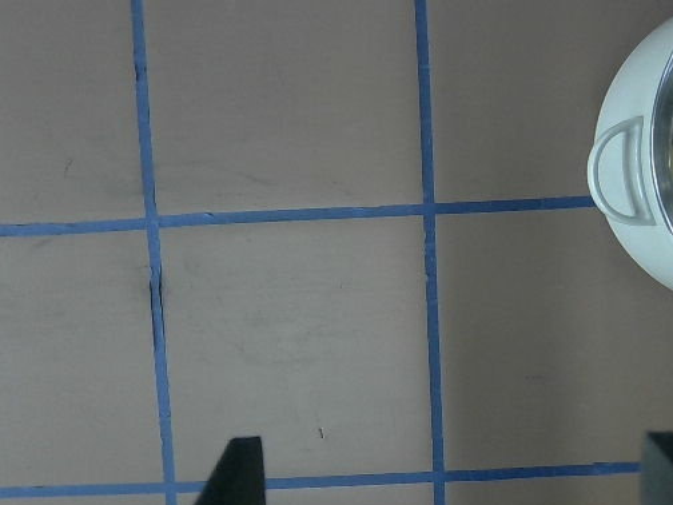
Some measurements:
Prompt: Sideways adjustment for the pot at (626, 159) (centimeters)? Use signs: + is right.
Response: +14.3

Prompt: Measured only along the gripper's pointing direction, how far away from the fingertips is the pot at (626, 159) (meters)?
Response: 0.269

